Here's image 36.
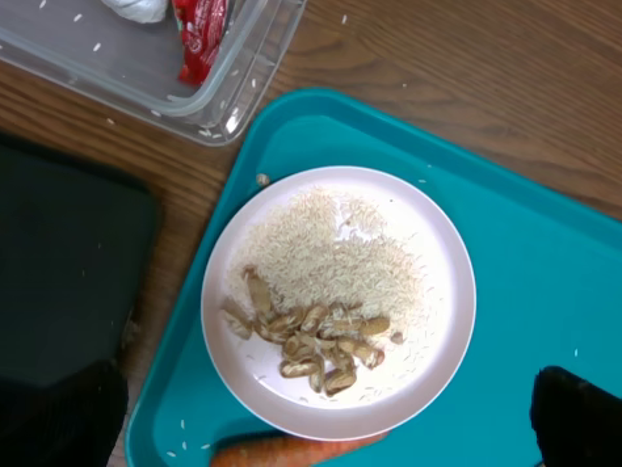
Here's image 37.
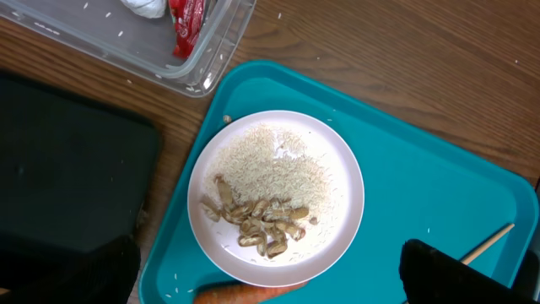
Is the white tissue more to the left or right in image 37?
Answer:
left
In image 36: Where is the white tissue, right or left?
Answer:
left
